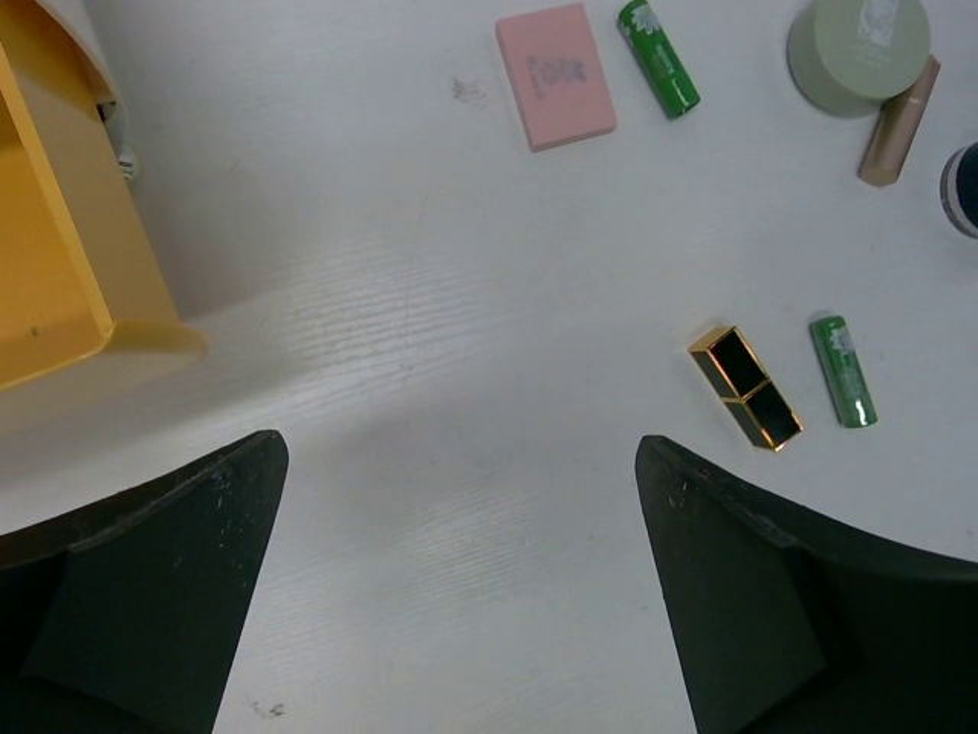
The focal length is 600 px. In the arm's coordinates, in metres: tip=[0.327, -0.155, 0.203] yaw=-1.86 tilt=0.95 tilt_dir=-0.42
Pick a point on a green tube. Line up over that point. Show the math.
Green tube: at (659, 58)
Spot straight below the gripper: (413, 424)
Error right in the image ~ 0.136 m
Error up in the image ~ 0.207 m
Image right, in the arm's axes = (cos(yaw), sin(yaw)) = (cos(-1.86), sin(-1.86)) = (-0.285, -0.958)
Image up, in the arm's axes = (-sin(yaw), cos(yaw)) = (0.958, -0.285)
Move = error right * image right + error up * image up = 0.136 * (-0.285, -0.958) + 0.207 * (0.958, -0.285) = (0.160, -0.189) m
Goal = tip + move = (0.327, -0.155) + (0.160, -0.189) = (0.487, -0.344) m
Distance to move = sqrt(0.160**2 + (-0.189)**2) = 0.248 m
Lined up before the move (within 0.02 m)? 0.248 >= 0.02, so no
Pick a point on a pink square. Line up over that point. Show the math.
Pink square: at (555, 74)
Spot straight below the gripper: (413, 424)
Error right in the image ~ 0.077 m
Error up in the image ~ 0.197 m
Image right, in the arm's axes = (cos(yaw), sin(yaw)) = (cos(-1.86), sin(-1.86)) = (-0.285, -0.958)
Image up, in the arm's axes = (-sin(yaw), cos(yaw)) = (0.958, -0.285)
Move = error right * image right + error up * image up = 0.077 * (-0.285, -0.958) + 0.197 * (0.958, -0.285) = (0.167, -0.130) m
Goal = tip + move = (0.327, -0.155) + (0.167, -0.130) = (0.494, -0.285) m
Distance to move = sqrt(0.167**2 + (-0.130)**2) = 0.212 m
Lined up before the move (within 0.02 m)? 0.212 >= 0.02, so no
